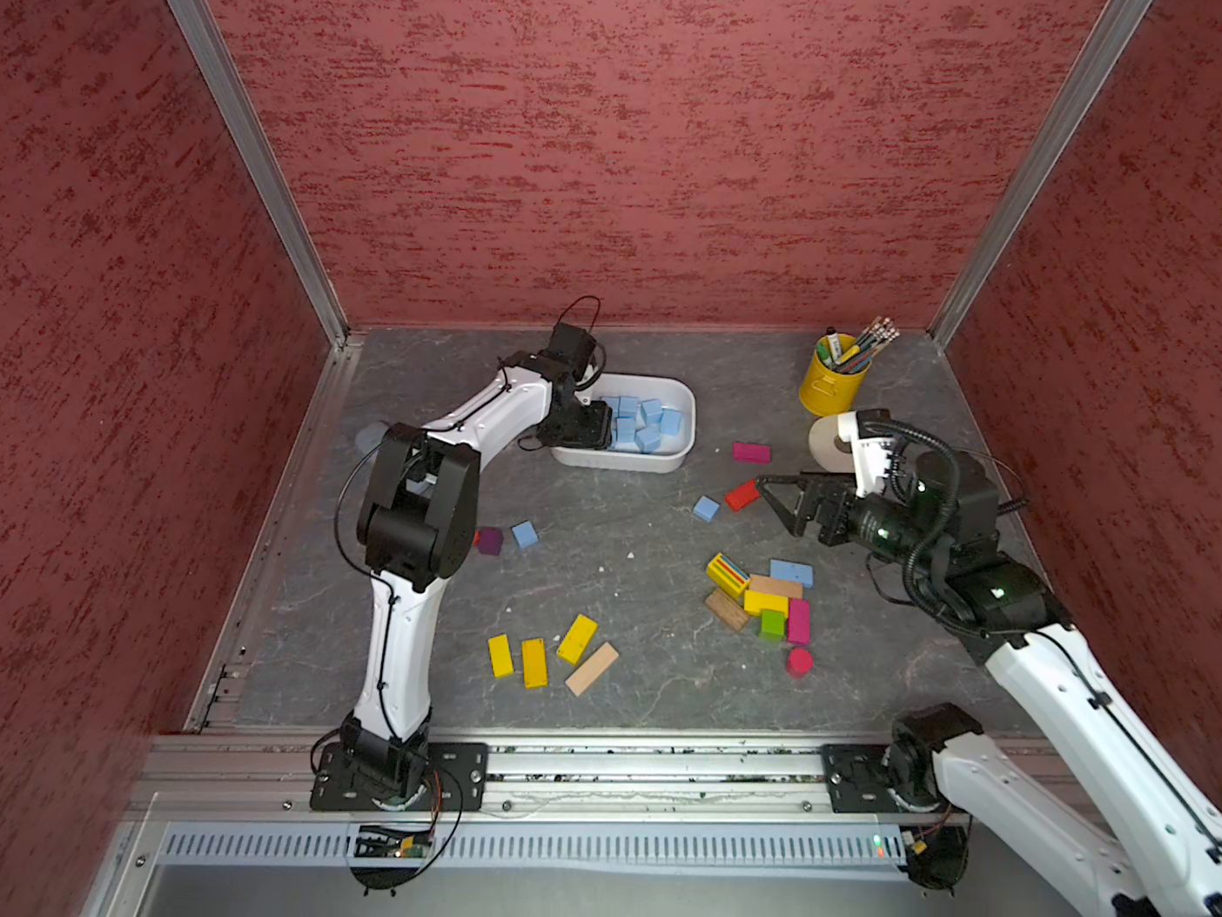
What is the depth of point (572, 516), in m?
0.981
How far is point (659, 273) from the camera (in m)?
1.145
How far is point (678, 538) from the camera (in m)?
0.961
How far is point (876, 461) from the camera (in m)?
0.660
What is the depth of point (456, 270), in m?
1.148
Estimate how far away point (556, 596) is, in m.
0.902
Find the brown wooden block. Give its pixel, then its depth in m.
(721, 603), 0.884 m
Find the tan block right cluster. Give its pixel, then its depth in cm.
(775, 588), 90.3 cm
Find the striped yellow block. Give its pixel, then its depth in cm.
(721, 569), 90.2 cm
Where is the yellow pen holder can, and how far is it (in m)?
(838, 367), 1.050 m
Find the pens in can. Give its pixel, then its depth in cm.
(846, 354), 102.6 cm
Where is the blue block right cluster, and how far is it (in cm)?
(781, 570), 92.3 cm
